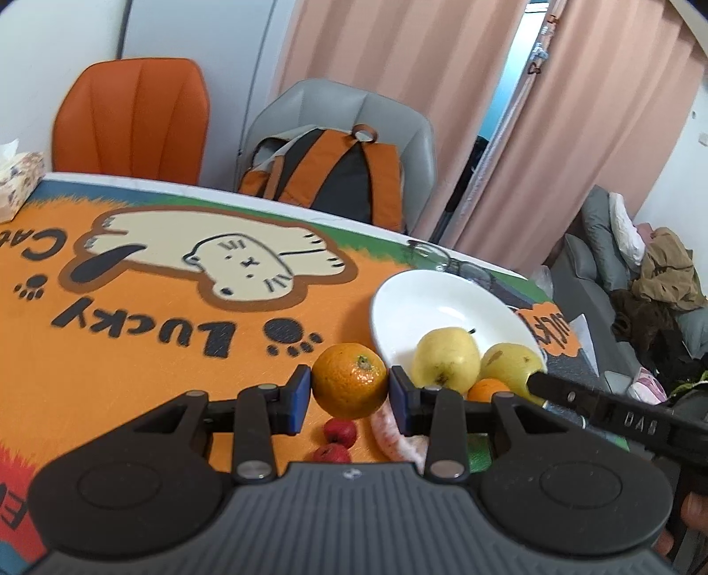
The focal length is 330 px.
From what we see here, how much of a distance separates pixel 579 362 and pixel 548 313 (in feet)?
0.34

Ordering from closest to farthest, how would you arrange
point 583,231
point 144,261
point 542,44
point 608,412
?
1. point 608,412
2. point 144,261
3. point 542,44
4. point 583,231

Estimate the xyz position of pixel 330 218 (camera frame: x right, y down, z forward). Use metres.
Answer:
(-0.030, -0.113, 0.479)

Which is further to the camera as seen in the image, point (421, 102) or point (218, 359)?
point (421, 102)

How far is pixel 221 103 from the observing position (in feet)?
2.71

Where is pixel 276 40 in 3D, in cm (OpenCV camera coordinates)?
(-21.8, -74.6, 73.1)

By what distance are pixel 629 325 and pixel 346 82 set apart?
183.3cm

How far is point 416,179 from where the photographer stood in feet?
2.41

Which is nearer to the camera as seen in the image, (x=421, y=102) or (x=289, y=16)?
(x=289, y=16)

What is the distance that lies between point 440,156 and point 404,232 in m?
0.95

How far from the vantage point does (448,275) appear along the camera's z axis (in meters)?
0.37

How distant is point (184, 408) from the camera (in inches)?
3.38

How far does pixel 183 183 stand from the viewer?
83.9cm

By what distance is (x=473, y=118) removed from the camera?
132.8cm

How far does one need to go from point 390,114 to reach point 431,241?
1.19 meters

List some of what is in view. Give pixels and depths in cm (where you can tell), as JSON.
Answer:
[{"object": "pears", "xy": [447, 361], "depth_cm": 24.2}, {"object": "backpack", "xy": [336, 176], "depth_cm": 67.0}, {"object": "pink fruit", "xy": [393, 435]}, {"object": "orange chair", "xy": [132, 119], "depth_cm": 69.4}, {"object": "white bowl", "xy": [424, 304], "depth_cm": 35.4}]

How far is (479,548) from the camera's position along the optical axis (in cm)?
3.8

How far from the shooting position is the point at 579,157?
1.41 metres
